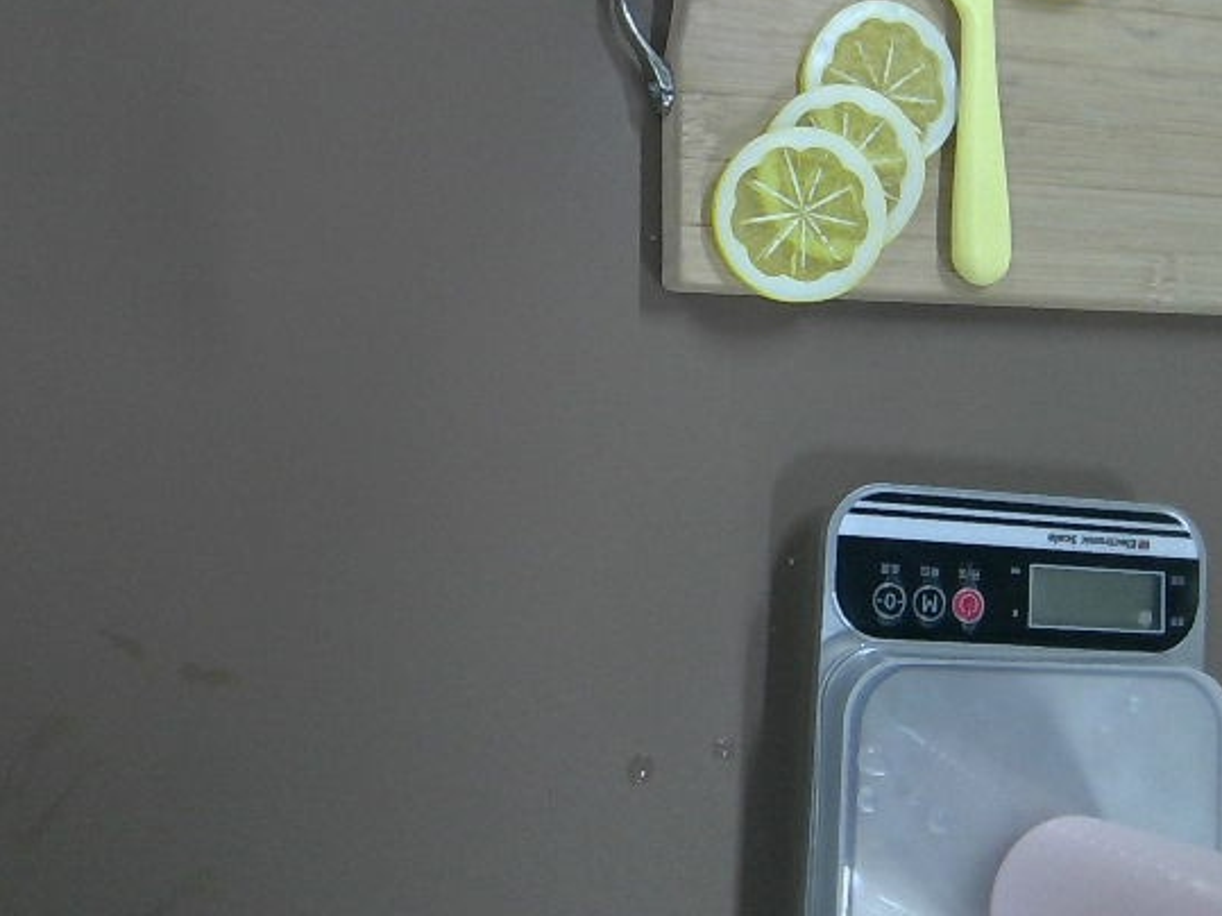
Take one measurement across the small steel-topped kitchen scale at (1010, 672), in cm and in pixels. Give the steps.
Real size ~ 11.0 cm
Edge pixels: (1016, 495), (1016, 840)
Apparent size = 840 - 495 = 345 px
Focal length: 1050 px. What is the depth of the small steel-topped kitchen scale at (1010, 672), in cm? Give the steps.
Depth = focal length * real size / apparent size = 1050 * 11.0 / 345 = 33.5 cm
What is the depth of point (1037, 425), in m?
0.386
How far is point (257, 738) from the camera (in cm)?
32.8
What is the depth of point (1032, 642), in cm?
35.6
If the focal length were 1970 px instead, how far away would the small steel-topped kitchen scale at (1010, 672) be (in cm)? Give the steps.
Depth = focal length * real size / apparent size = 1970 * 11.0 / 345 = 62.8 cm
